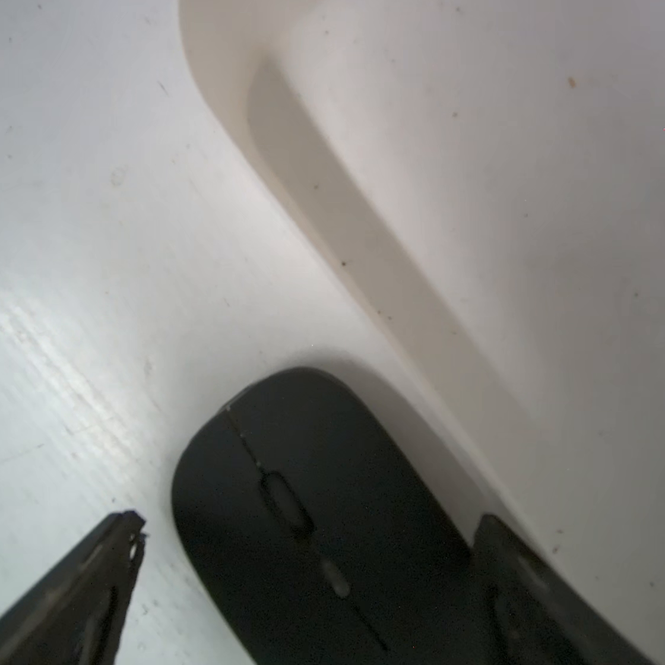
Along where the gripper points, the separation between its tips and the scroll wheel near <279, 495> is 5 millimetres.
